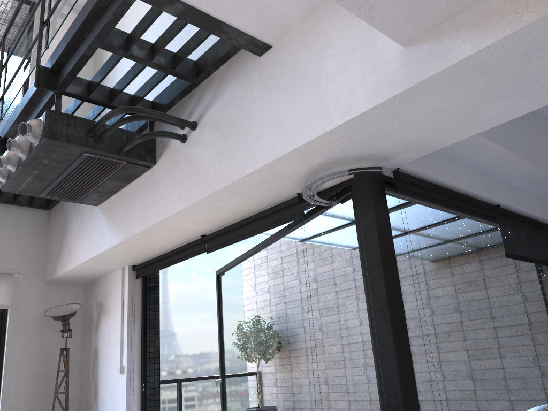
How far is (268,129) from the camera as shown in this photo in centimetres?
236

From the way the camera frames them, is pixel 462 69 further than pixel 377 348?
No

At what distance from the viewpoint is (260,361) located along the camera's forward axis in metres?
3.64

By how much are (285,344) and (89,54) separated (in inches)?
86.4

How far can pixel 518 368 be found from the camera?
311 centimetres

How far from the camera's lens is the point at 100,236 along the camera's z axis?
12.4ft

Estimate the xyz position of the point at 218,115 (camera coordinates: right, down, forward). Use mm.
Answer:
(-322, -561, 2733)

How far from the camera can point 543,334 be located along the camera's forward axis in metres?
3.55

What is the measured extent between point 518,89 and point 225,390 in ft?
11.6

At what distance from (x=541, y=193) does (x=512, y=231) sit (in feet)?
1.89

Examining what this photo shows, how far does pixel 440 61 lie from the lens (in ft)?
5.52

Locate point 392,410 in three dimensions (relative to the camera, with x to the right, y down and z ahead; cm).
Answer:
(54, 91, 218)

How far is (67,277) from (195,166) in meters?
2.40

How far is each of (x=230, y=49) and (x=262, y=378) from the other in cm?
237

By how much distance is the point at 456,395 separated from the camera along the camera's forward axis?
8.30 ft

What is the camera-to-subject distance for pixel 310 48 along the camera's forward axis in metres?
2.22

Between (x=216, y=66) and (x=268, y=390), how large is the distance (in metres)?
2.29

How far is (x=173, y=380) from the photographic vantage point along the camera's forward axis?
6.43 metres

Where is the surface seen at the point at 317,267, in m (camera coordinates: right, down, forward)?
(0.27, 0.34, 2.95)

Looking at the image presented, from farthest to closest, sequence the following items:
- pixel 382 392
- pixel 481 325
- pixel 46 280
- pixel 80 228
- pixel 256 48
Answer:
pixel 46 280 → pixel 80 228 → pixel 481 325 → pixel 256 48 → pixel 382 392

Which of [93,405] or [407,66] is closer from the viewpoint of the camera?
[407,66]

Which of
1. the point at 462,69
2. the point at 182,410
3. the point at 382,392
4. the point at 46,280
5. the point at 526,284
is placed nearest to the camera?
the point at 462,69

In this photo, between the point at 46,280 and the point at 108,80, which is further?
the point at 46,280
